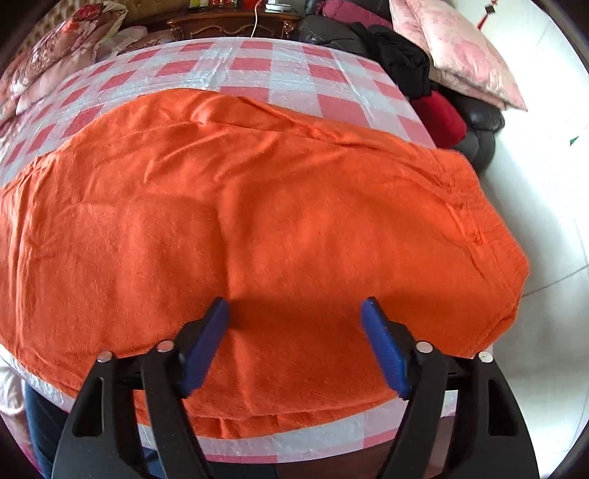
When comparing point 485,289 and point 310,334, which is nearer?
point 310,334

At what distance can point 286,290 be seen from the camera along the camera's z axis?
0.358 ft

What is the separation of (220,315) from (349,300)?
64mm

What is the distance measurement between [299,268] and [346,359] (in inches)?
2.04

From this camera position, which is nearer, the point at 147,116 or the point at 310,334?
the point at 310,334

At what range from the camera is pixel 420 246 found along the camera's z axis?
0.447 ft

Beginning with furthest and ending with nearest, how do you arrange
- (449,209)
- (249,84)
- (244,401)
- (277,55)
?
(277,55) → (249,84) → (449,209) → (244,401)

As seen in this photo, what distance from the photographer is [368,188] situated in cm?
15.1

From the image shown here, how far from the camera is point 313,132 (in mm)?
164

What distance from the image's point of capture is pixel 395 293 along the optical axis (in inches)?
4.62

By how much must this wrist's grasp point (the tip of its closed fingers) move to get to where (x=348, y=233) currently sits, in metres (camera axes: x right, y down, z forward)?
(0.029, -0.043, 0.001)

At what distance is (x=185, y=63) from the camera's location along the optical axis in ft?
0.755

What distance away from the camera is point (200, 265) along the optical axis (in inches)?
4.25

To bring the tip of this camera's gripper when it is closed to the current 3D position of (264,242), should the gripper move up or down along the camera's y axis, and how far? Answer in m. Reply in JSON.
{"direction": "up", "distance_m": 0.037}

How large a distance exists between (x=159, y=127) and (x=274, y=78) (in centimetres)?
16.7

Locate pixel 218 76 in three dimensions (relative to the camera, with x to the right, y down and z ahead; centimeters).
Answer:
(-9.9, -21.3, 21.7)

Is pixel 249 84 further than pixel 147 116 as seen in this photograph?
Yes

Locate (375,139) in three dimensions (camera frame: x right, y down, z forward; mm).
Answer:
(68, -90, 172)

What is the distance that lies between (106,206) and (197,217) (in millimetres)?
73

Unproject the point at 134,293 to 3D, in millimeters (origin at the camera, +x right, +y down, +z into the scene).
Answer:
(-85, 26, 96)

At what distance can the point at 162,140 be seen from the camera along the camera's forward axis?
136 millimetres

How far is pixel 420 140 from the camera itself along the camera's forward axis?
232mm

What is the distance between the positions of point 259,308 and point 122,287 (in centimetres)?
7.8

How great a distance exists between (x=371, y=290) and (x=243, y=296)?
0.219ft

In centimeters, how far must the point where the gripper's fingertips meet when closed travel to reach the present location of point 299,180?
7.8

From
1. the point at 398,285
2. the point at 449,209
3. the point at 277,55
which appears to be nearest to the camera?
the point at 398,285

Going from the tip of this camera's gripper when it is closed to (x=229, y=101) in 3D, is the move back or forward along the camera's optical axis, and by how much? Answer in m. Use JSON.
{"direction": "forward", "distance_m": 0.025}
